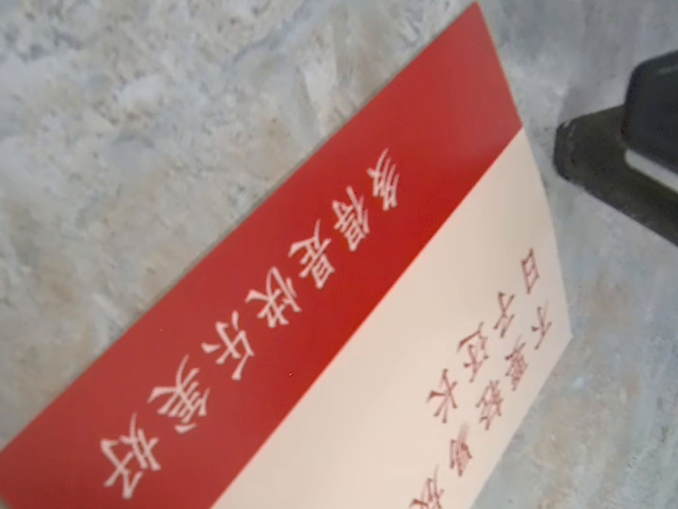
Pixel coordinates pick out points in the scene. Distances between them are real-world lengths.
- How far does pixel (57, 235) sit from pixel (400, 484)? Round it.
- 9 cm
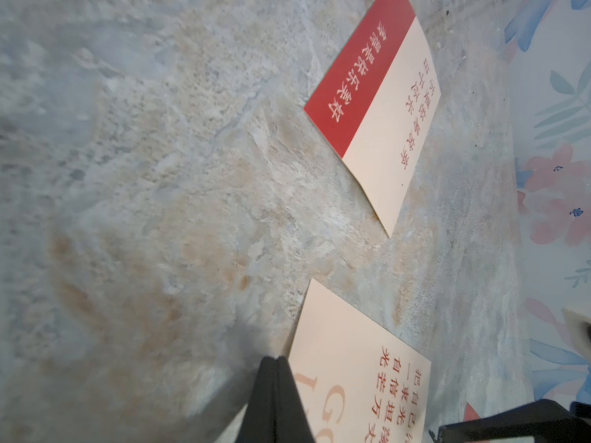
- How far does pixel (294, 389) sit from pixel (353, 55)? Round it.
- 18 cm
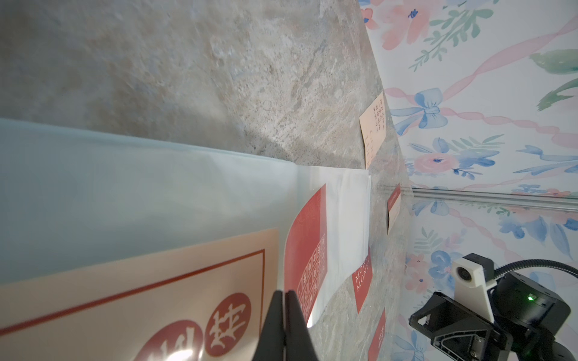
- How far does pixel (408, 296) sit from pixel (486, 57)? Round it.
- 77 cm
